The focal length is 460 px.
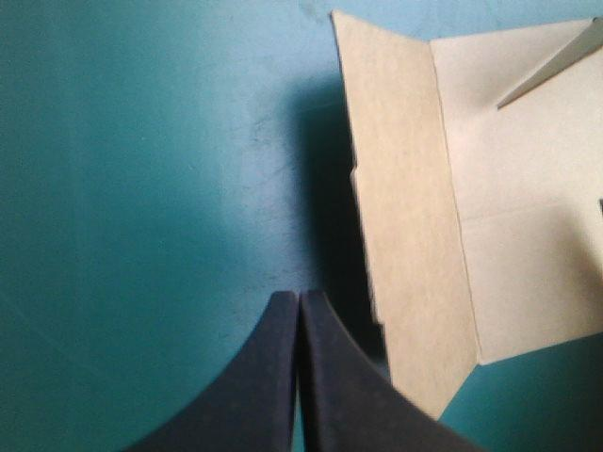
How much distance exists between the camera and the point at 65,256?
0.216 m

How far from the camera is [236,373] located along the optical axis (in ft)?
0.259

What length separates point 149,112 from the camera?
22.2 centimetres

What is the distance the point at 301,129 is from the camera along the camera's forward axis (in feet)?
0.773

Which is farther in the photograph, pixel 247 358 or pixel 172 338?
pixel 172 338

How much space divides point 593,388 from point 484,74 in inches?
7.48

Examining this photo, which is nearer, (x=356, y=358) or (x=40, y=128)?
(x=356, y=358)

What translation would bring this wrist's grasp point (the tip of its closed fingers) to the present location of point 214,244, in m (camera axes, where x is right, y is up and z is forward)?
(-0.043, 0.011, 0.109)

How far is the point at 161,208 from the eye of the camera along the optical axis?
224 millimetres

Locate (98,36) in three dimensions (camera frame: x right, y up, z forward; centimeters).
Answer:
(-9.2, 7.7, 21.7)

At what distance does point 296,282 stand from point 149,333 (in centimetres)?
7.5

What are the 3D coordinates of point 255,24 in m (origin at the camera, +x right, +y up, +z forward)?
(-0.021, 0.088, 0.230)

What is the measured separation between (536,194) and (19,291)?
26.3 centimetres

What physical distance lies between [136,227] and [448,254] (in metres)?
0.151

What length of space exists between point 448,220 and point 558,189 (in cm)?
7.3

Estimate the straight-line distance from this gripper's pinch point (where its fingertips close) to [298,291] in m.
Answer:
0.118

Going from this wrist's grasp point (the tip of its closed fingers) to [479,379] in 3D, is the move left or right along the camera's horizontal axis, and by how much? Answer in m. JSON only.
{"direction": "right", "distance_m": 0.097}

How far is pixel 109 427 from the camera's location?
22.2 cm

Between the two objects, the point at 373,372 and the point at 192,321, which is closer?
the point at 373,372

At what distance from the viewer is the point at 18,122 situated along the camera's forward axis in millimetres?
211

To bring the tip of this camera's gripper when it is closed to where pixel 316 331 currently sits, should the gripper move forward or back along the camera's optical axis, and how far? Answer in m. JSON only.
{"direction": "back", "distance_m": 0.027}

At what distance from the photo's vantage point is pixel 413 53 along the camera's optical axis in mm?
214

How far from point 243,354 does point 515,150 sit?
0.712ft

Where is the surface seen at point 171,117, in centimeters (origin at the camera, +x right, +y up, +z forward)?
(-6.0, 4.1, 22.4)

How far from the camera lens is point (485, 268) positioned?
0.251m
